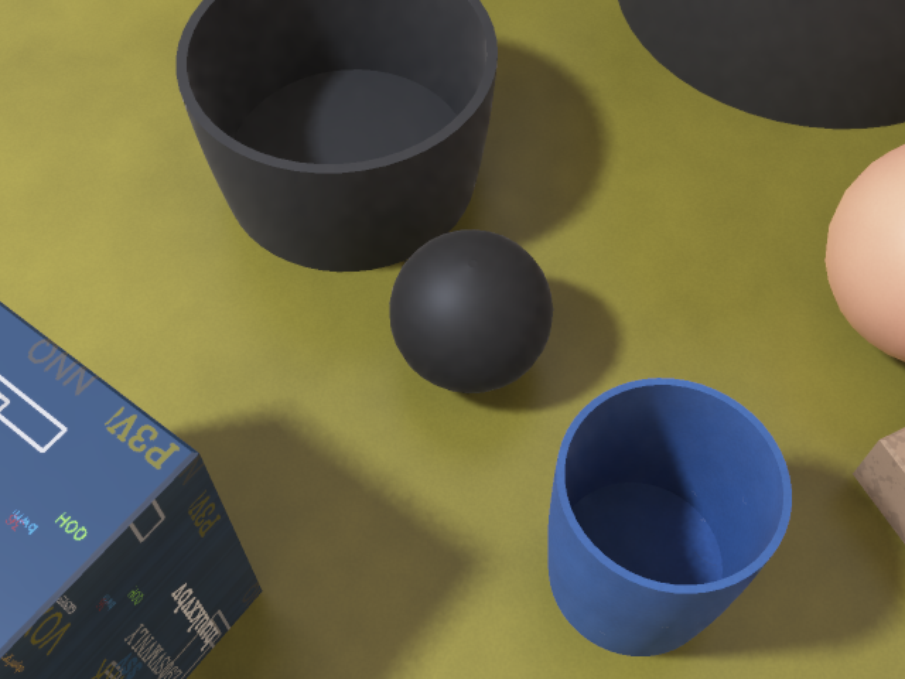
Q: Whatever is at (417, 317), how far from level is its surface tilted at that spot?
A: around 52 deg
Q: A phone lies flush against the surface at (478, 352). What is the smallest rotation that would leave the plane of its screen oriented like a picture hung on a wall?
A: around 27 deg
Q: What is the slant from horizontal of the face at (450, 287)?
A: around 23 deg
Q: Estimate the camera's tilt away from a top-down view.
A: around 32 deg
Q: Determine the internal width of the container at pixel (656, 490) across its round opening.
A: around 4.1 cm
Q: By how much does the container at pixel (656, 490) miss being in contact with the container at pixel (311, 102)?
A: around 7.7 cm
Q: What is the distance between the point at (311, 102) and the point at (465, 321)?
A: around 11.0 cm
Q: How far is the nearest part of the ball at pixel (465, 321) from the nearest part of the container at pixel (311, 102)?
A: around 1.2 cm
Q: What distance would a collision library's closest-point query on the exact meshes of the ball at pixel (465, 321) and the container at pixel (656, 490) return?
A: around 2.8 cm
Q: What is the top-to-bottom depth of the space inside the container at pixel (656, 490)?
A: around 4.3 cm
